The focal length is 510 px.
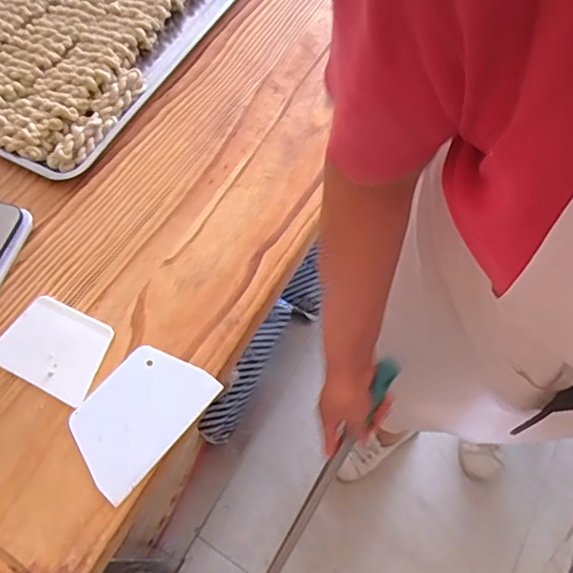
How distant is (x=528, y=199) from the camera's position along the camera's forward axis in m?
0.229

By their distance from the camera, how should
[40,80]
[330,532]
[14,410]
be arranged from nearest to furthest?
[14,410]
[40,80]
[330,532]

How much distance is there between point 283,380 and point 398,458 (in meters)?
0.304

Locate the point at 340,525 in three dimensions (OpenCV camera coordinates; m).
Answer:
(0.111, 0.507, 1.110)

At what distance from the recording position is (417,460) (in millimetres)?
1174

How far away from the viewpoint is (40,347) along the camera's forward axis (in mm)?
566

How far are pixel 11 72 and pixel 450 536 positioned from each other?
1189 mm

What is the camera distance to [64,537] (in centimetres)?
47.4

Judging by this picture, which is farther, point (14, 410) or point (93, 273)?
point (93, 273)

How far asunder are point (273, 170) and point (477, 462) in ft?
2.663

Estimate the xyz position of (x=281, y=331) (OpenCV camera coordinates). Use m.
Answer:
(-0.013, 0.096, 1.106)

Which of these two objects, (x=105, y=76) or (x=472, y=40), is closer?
(x=472, y=40)

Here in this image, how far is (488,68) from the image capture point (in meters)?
0.208

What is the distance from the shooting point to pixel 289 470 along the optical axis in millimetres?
1154

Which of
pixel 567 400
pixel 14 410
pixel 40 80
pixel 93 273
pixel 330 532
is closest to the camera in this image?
pixel 567 400

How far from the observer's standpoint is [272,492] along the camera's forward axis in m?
1.131

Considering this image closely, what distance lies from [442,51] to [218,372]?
16.81 inches

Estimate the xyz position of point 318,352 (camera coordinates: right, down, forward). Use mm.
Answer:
(71, 155, 1231)

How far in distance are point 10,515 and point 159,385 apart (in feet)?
0.618

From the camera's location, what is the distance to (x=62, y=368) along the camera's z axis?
55.6 centimetres

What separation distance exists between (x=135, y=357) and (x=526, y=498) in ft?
3.191

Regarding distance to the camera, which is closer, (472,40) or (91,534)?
(472,40)

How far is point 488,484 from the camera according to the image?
1168 mm
